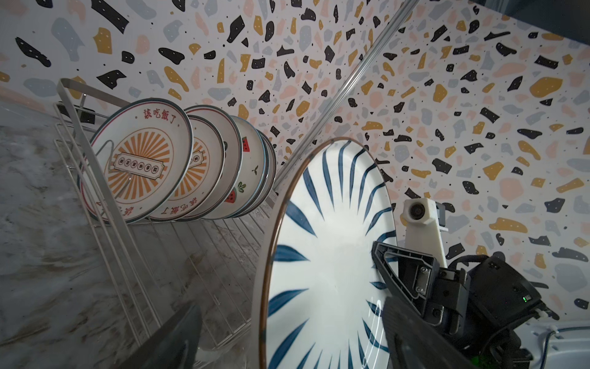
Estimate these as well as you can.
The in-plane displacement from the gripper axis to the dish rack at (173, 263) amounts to 183 millimetres left and 148 millimetres down.
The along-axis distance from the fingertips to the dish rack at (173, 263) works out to 186 millimetres.
